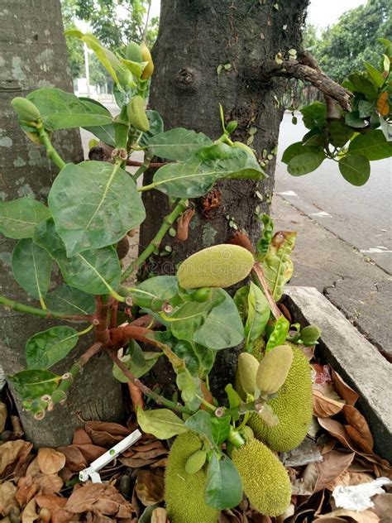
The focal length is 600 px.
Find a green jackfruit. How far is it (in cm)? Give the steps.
Position in the image: (289, 408)
Edge pixels: (274, 449), (305, 357)
Apparent size = sqrt((305 - 274)^2 + (449 - 357)^2) = 97 px
Real size: about 21.6 cm
Distance = focal length * real size / apparent size = 600 * 21.6 / 97 = 133.6 cm
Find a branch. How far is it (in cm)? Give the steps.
Position in the image: (310, 78)
Edge pixels: (265, 60), (351, 97)
Apparent size = sqrt((351 - 265)^2 + (97 - 60)^2) = 94 px
Real size: about 17.3 cm
Distance = focal length * real size / apparent size = 600 * 17.3 / 94 = 110.4 cm
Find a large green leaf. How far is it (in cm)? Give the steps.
Position in the image: (206, 170)
Edge pixels: (153, 184), (255, 158)
Apparent size = sqrt((255 - 153)^2 + (184 - 158)^2) = 105 px
Real size: about 16.9 cm
Distance = focal length * real size / apparent size = 600 * 16.9 / 105 = 96.6 cm
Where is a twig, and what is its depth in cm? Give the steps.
Position in the image: (266, 289)
Edge pixels: (255, 262), (278, 318)
Apparent size = sqrt((278 - 255)^2 + (318 - 262)^2) = 61 px
Real size: about 13.6 cm
Distance = focal length * real size / apparent size = 600 * 13.6 / 61 = 133.8 cm
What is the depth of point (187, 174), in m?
0.97
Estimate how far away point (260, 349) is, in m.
1.38
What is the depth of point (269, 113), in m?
1.34
